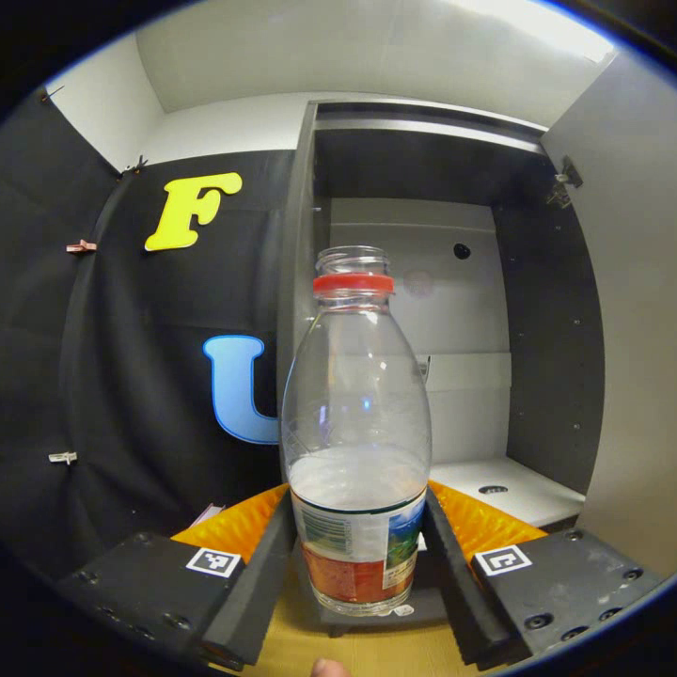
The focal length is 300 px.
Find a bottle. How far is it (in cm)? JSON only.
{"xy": [358, 442], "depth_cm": 9.5}
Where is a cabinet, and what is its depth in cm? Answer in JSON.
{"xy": [433, 310], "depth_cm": 56.5}
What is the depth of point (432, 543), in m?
0.090
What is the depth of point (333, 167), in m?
0.440
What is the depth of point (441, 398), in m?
0.537
